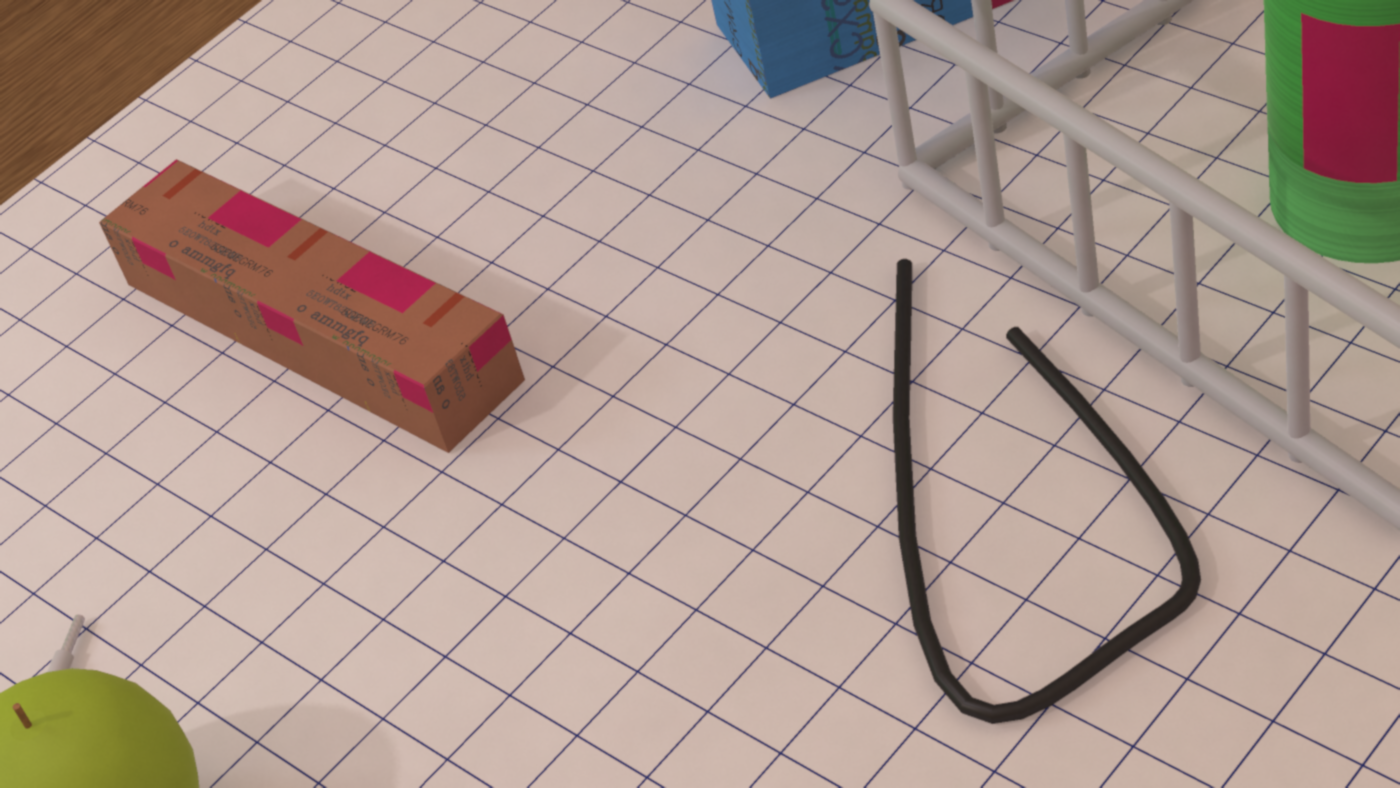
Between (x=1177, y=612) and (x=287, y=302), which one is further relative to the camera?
(x=287, y=302)

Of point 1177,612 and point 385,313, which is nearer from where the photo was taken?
point 1177,612

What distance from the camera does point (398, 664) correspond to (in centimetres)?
88.7

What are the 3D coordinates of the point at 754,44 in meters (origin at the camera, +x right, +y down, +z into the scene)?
(0.023, -0.146, 1.054)

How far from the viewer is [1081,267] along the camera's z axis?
0.927m

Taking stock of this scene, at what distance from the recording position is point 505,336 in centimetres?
95.5

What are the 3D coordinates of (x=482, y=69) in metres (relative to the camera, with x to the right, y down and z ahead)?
(-0.097, -0.144, 1.120)

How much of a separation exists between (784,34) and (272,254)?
0.231 metres

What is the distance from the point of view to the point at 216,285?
39.20 inches

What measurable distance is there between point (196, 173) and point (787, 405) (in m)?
0.279

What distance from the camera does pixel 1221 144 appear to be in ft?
3.273

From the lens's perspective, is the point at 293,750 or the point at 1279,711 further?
the point at 293,750

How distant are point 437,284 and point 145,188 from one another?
155 millimetres

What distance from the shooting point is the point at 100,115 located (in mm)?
2465

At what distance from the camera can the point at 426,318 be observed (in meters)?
0.955

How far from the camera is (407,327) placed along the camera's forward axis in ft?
3.128

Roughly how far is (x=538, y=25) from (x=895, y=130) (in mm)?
217
